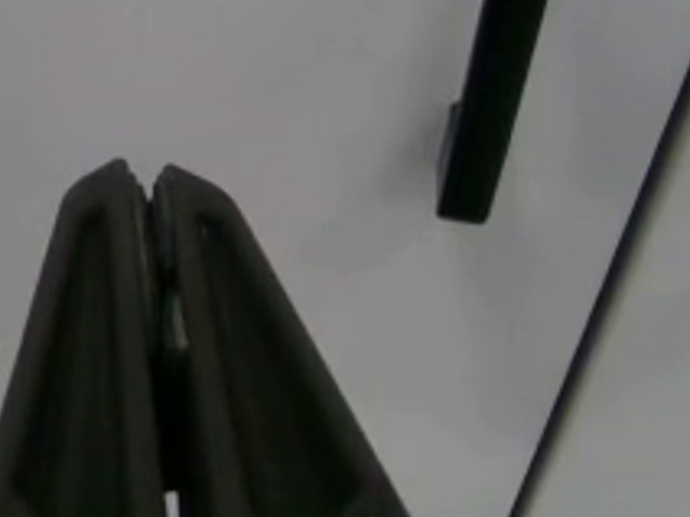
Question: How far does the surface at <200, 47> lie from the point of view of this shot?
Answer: 22.4 centimeters

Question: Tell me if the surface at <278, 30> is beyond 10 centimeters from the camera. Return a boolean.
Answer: True

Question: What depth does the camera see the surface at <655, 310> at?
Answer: 25.7 centimeters

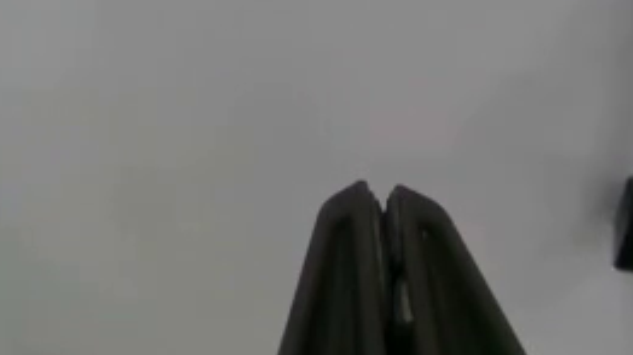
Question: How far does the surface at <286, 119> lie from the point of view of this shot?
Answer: 21.9 centimeters

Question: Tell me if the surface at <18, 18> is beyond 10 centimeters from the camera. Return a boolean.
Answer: True

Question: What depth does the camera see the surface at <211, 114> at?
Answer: 22.8 centimeters

